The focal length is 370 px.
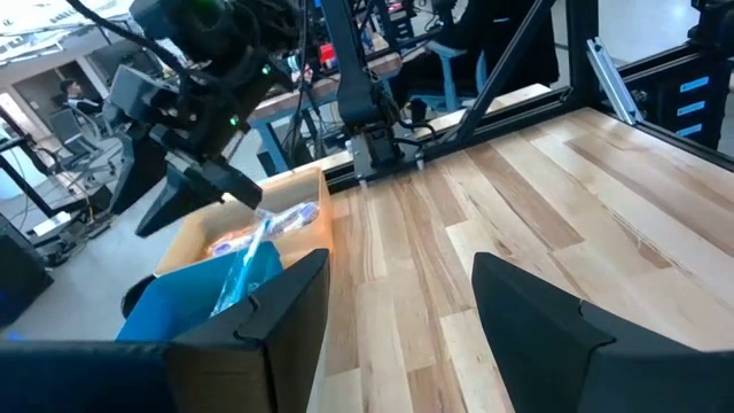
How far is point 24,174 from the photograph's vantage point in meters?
3.80

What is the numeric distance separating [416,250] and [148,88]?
1.118 feet

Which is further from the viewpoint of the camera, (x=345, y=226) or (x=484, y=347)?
(x=345, y=226)

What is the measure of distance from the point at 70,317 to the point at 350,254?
2828mm

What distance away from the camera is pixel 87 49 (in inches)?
187.73

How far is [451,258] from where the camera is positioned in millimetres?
451

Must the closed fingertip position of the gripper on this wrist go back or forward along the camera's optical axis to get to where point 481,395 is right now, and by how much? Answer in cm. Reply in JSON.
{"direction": "forward", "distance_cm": 19.6}

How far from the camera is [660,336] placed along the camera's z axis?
61 mm

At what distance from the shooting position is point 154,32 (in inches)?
12.19

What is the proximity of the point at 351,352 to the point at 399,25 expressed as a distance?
2268mm

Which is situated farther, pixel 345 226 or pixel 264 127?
pixel 264 127

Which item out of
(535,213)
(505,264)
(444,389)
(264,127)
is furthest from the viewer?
(264,127)

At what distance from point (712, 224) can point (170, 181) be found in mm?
525

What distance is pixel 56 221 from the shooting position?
360.0cm

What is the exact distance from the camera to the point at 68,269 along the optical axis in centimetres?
312.8

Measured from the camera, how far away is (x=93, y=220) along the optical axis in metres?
3.71

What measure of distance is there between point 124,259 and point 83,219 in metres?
1.28

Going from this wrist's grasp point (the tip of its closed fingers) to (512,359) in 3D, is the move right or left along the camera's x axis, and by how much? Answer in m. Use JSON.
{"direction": "right", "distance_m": 0.022}

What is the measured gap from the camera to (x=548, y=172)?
0.53 m

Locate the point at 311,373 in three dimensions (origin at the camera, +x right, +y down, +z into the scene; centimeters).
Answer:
(-1.4, 3.8, 8.7)

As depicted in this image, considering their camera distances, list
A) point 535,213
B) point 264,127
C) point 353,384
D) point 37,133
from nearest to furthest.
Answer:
point 353,384
point 535,213
point 264,127
point 37,133

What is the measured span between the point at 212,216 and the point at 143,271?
2.43 m

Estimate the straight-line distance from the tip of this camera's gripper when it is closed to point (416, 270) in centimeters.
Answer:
35.2

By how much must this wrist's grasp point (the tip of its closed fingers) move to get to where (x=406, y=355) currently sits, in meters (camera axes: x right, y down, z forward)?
(0.026, 0.122, 0.250)

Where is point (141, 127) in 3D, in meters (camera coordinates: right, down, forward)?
(-0.217, -0.078, 0.351)

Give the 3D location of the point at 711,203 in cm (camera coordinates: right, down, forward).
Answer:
(36.2, -0.7, 38.8)

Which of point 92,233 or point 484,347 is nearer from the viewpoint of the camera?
point 484,347
